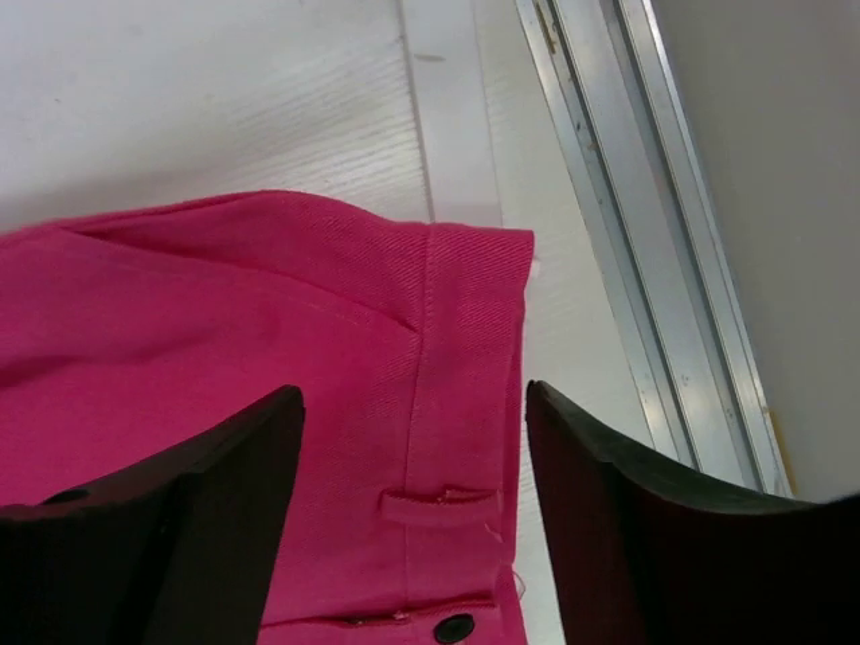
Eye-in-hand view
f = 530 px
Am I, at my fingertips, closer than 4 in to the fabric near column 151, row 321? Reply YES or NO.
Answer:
NO
